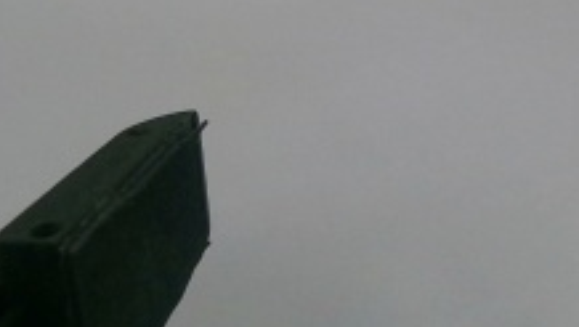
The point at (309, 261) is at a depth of 17.8 centimeters.
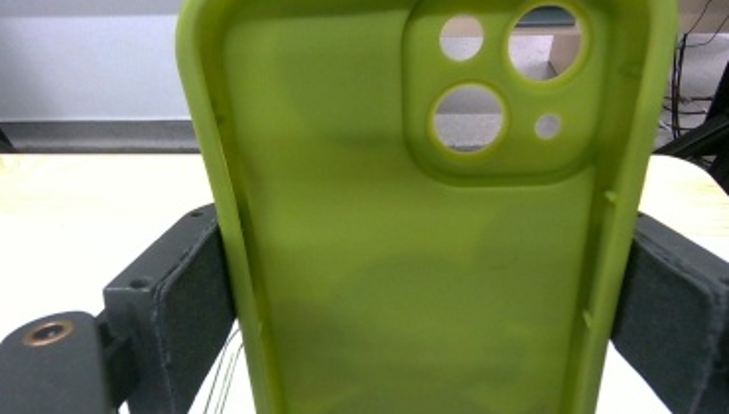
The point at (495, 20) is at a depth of 6.5 centimeters.
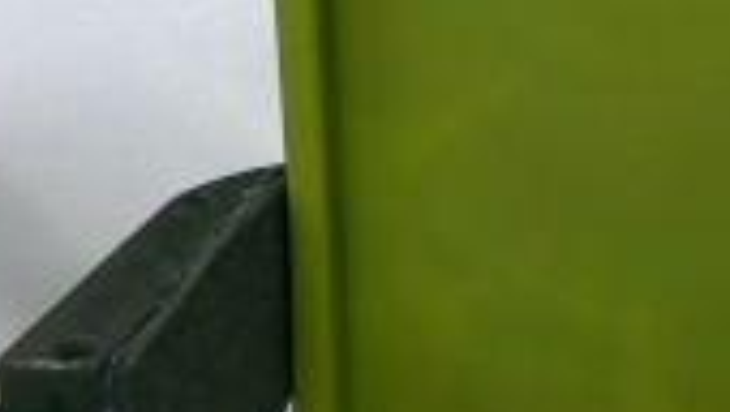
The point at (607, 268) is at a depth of 9.0 centimeters.
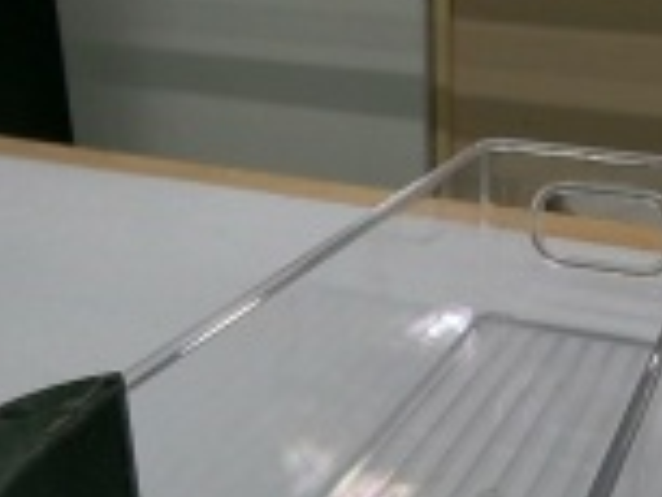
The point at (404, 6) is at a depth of 157.0 centimeters.
